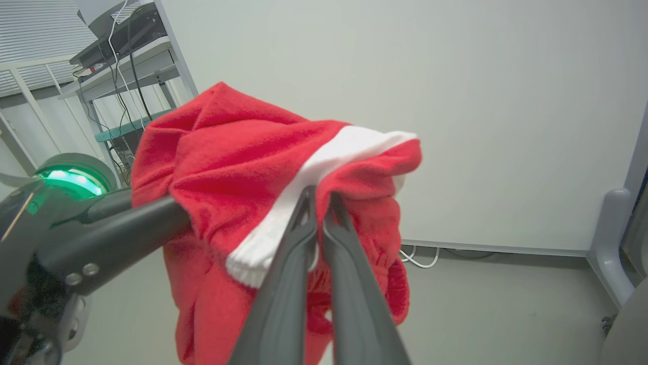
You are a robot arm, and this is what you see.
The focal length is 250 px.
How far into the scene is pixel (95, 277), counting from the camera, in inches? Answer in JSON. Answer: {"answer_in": 3.5}
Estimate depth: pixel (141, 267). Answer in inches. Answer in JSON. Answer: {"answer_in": 40.5}
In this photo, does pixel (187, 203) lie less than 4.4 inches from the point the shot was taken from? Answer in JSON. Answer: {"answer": true}
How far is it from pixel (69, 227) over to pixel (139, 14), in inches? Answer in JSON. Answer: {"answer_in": 42.3}
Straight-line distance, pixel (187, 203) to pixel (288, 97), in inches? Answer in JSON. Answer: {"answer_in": 22.6}
